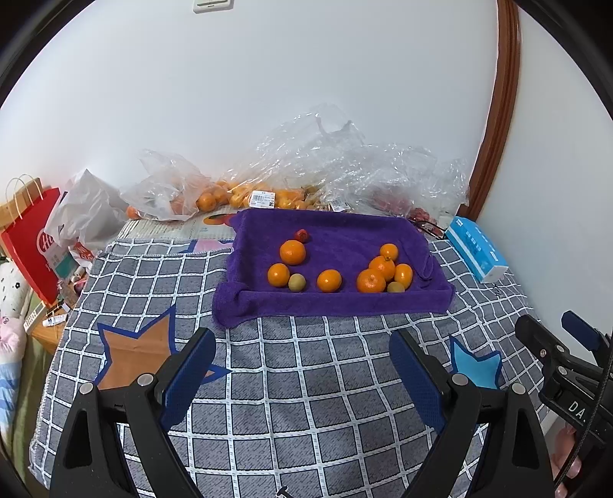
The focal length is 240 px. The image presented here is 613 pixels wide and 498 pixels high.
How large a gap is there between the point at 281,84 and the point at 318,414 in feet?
1.909

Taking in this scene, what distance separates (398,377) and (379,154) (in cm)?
38.2

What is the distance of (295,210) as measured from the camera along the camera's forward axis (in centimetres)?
43.3

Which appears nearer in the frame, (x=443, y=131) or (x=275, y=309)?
(x=275, y=309)

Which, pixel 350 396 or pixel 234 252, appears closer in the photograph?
pixel 350 396

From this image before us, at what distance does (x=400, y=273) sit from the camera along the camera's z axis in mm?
345

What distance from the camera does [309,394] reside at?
0.728 ft

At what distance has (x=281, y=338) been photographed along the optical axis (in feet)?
0.906

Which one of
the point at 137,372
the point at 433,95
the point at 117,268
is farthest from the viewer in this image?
the point at 433,95

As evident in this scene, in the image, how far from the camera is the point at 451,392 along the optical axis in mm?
60

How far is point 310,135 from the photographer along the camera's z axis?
0.417 metres

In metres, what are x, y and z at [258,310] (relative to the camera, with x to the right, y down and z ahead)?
(-0.055, 0.056, 0.286)

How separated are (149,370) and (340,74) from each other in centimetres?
63.1

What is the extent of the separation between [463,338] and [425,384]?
0.990 ft

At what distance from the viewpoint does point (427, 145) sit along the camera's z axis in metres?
0.513

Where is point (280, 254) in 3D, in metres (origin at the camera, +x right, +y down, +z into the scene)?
(-0.034, -0.017, 0.358)

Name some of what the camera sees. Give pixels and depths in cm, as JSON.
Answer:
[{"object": "purple towel", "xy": [337, 302], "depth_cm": 29.2}, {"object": "checked cloth", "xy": [290, 383], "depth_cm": 23.0}, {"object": "small red fruit", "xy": [302, 235], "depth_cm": 40.1}, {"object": "blue tissue pack", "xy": [477, 249], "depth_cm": 38.5}, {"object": "small greenish fruit", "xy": [297, 283], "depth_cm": 31.8}]

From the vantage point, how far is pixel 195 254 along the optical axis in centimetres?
36.1
